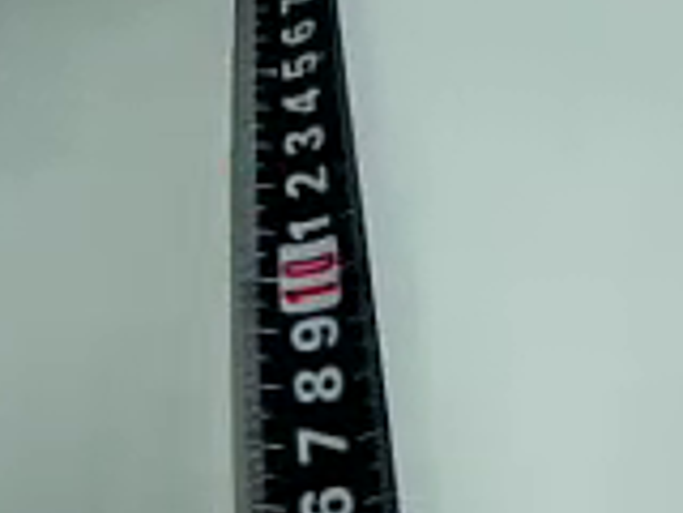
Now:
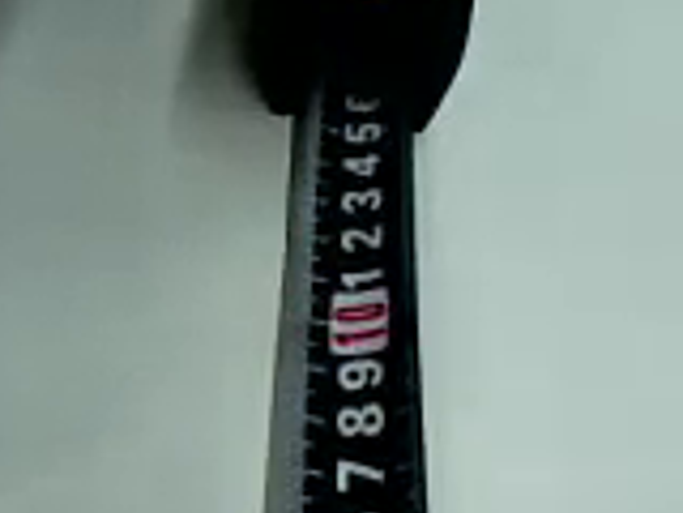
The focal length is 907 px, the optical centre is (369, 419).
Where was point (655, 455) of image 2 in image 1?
[577, 78]
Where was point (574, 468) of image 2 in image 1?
[501, 92]
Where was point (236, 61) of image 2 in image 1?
out of view
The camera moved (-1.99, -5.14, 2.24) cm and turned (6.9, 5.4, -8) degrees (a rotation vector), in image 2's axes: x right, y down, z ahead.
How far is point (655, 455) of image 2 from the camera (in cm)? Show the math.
Match in image 1: (577, 78)
Lens distortion: too large to triangulate
Depth ≈ 16.8 cm
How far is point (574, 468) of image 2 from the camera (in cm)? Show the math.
Match in image 1: (501, 92)
Lens distortion: too large to triangulate
Depth ≈ 16.5 cm
